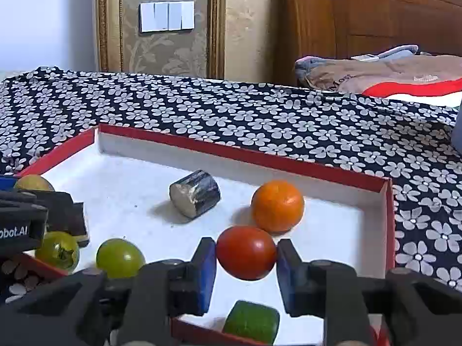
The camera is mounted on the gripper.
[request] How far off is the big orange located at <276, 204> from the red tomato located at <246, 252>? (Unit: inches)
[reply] About 5.9 in
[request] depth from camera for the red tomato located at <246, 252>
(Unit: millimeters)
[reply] About 136 mm
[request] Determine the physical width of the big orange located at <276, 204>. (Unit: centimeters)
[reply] About 4.2 cm
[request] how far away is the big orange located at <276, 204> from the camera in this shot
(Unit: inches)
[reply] About 11.2 in
